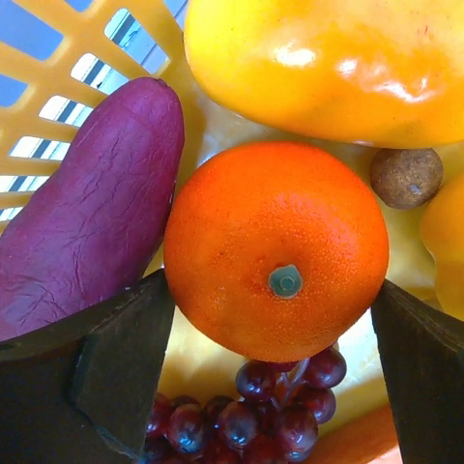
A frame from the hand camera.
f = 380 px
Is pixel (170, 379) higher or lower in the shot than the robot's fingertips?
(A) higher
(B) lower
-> (B) lower
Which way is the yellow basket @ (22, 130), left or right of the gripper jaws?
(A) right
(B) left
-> (B) left
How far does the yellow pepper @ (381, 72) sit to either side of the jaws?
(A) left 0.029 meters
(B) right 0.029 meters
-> (B) right 0.029 meters
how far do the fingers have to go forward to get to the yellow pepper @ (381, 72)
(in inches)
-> 0.7 inches.
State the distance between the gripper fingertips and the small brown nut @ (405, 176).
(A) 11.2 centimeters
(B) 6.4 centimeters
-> (B) 6.4 centimeters
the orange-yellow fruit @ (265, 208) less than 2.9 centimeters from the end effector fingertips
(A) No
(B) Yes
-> (A) No
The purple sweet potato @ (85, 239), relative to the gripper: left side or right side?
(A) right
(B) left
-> (B) left
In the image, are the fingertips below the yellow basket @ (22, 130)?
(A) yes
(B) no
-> (A) yes
